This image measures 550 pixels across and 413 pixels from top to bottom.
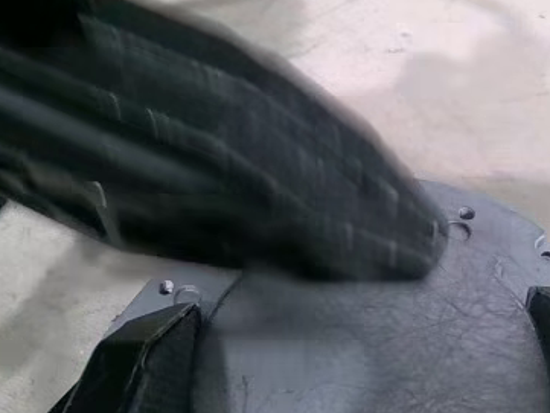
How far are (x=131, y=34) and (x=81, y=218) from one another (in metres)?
0.025

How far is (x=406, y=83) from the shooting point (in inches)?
6.86

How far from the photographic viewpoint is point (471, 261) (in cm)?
10.2

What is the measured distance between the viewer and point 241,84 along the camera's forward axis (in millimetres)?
77

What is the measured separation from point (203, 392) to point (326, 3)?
0.148m

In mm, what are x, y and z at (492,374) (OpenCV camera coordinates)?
(33, 25, 88)

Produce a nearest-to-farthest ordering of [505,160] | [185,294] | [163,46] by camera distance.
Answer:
[163,46] < [185,294] < [505,160]

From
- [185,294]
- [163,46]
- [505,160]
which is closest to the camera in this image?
[163,46]

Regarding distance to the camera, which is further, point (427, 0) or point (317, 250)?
point (427, 0)

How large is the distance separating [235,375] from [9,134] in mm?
47

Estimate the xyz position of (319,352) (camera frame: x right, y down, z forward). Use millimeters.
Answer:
(7, 23, 92)

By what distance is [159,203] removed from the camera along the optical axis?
0.251 ft

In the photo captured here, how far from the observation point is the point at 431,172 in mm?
152

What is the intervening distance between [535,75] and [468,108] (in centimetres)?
2.4

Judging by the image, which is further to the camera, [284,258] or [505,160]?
[505,160]

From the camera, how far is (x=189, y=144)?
73mm

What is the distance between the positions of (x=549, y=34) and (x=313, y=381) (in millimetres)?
143

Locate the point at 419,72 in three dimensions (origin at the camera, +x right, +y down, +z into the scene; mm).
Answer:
(42, -39, 176)

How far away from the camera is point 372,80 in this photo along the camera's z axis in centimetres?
17.7

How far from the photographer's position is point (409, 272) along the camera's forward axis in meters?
0.098

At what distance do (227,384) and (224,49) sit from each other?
0.162ft

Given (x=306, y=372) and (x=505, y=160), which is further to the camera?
(x=505, y=160)

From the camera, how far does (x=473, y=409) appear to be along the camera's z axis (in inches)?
3.32
